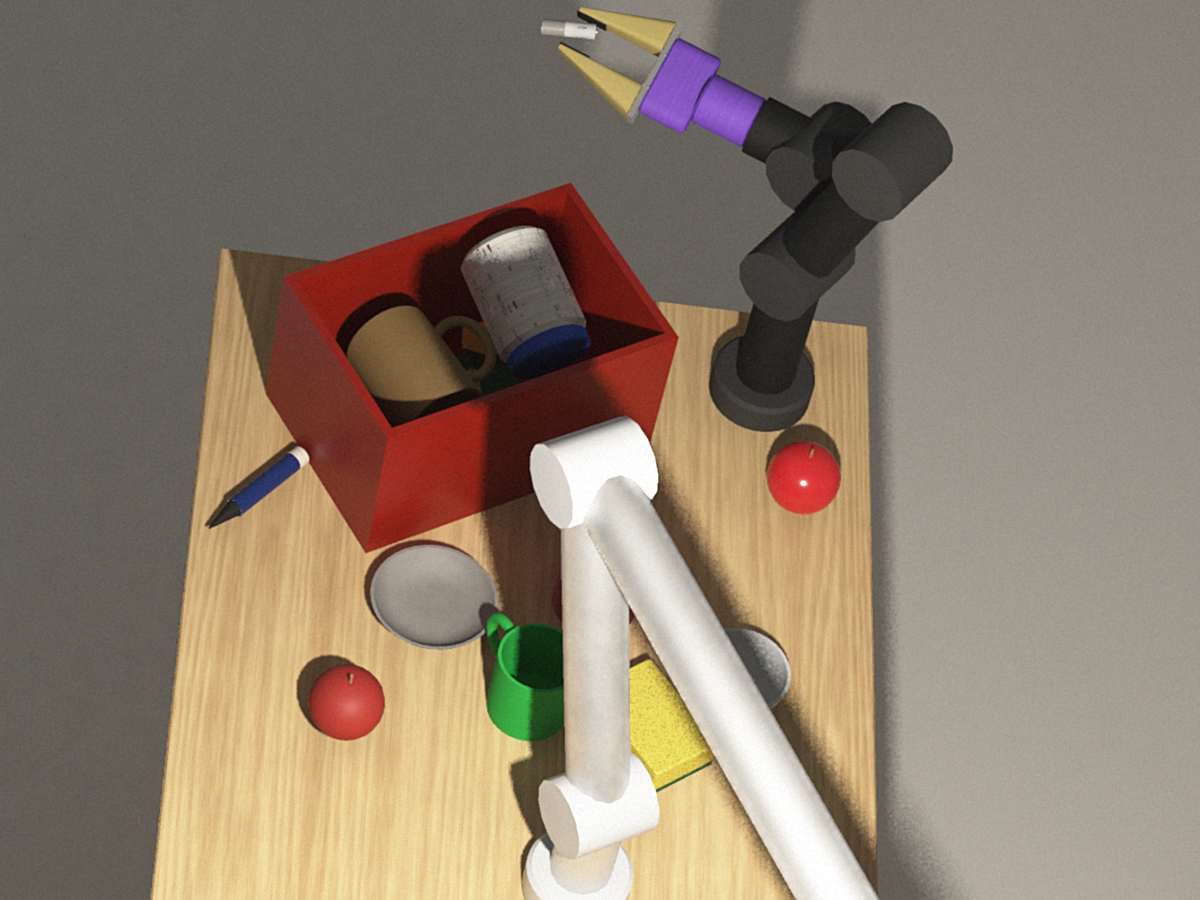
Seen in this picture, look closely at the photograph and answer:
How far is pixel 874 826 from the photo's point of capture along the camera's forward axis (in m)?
3.78

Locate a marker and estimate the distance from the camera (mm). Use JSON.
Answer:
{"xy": [262, 485], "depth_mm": 3879}

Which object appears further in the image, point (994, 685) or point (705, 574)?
point (994, 685)

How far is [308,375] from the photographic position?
12.658 feet

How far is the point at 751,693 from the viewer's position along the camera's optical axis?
327.8 cm

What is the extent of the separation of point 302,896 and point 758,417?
2.247 feet

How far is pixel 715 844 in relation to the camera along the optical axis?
12.264ft

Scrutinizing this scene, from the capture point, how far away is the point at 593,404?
3878 millimetres

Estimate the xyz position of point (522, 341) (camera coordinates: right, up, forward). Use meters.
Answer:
(-0.070, 0.097, 3.835)

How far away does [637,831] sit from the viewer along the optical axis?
3.57 metres

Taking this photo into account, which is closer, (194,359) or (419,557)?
(419,557)

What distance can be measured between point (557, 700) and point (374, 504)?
0.25m

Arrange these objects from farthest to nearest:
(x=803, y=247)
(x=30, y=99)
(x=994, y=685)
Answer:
(x=30, y=99) → (x=994, y=685) → (x=803, y=247)

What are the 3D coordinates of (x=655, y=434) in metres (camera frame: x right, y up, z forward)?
(0.052, 0.015, 4.011)

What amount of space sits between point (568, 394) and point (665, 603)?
0.56 meters

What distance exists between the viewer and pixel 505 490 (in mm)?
3915

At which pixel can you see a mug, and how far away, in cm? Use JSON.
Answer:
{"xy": [415, 364], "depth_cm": 383.6}

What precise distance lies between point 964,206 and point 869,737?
1.65 meters

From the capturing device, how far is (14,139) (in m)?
5.19
